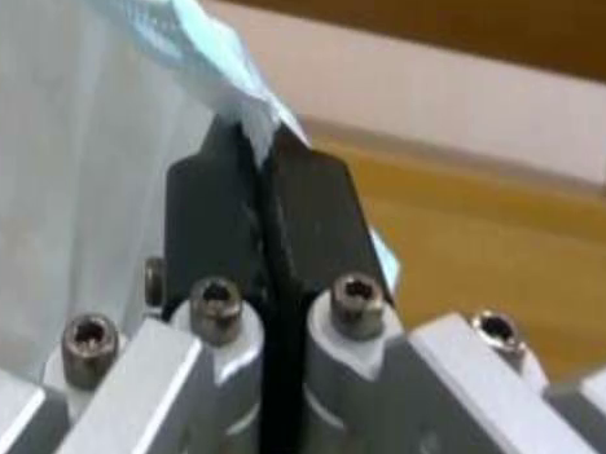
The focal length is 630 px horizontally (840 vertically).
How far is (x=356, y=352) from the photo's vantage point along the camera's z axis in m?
0.09

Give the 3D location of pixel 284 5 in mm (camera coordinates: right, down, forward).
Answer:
(-19, -163, 609)

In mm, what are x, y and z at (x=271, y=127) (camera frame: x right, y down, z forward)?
(-7, -15, 129)

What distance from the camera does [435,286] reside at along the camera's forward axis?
0.36 metres

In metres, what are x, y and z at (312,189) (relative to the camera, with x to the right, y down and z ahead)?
(0.001, -0.006, 0.120)

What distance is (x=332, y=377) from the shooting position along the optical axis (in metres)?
0.10

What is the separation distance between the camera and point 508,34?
67.2cm

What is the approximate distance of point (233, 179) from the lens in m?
0.12

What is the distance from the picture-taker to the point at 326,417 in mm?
97

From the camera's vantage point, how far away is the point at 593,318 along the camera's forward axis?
1.263 feet

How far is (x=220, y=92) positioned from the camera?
0.13 m

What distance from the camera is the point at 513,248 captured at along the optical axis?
36.8 cm
